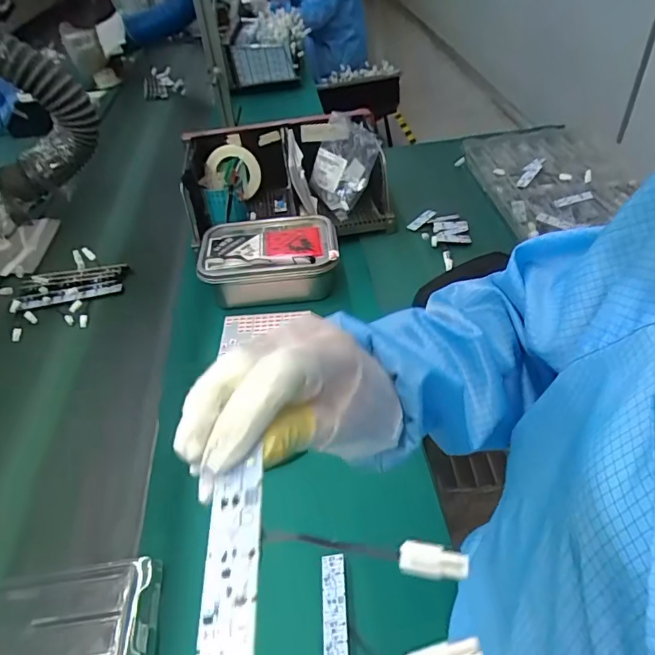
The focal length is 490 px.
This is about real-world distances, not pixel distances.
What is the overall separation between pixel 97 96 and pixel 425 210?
4.566 ft

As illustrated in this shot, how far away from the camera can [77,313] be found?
0.902 metres

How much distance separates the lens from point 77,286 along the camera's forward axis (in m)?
0.953

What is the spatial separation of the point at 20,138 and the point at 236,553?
182.3cm

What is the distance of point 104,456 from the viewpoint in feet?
2.884

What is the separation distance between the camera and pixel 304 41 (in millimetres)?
1908

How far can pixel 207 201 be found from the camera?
0.952 m

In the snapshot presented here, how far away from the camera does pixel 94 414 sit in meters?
0.875

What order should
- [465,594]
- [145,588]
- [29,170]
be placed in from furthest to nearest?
[29,170], [145,588], [465,594]

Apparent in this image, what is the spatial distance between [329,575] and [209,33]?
159.3 cm

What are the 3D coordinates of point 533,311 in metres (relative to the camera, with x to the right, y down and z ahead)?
(0.155, -0.012, 0.370)

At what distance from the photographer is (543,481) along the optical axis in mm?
306

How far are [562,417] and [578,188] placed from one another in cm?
91.3

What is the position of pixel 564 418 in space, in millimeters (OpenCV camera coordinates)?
(142, 54, 293)

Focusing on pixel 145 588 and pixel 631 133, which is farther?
pixel 631 133

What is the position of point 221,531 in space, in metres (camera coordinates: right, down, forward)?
(-0.043, 0.082, 0.199)

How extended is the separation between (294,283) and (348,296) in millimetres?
99

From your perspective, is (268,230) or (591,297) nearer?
(591,297)

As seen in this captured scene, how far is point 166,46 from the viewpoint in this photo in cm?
205.4

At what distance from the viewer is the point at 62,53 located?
185.2 cm

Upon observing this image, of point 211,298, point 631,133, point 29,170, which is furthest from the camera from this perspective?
point 631,133

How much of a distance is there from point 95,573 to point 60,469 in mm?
366
